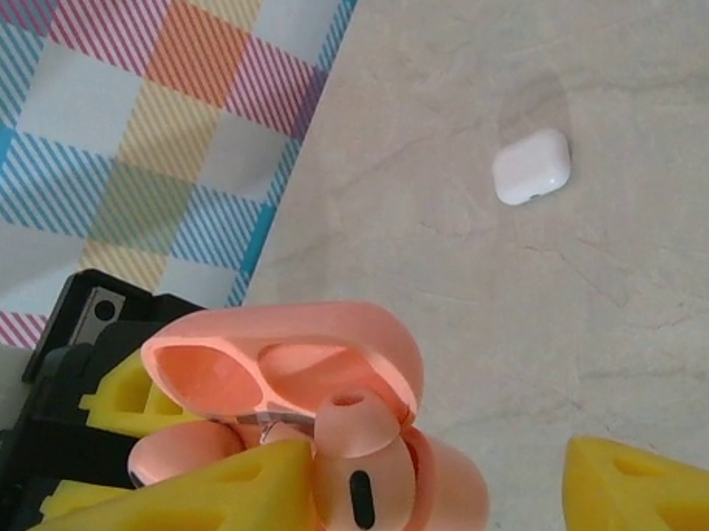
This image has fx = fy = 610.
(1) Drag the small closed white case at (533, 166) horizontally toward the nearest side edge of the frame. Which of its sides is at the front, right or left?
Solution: right
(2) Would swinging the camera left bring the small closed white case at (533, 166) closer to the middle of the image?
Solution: no
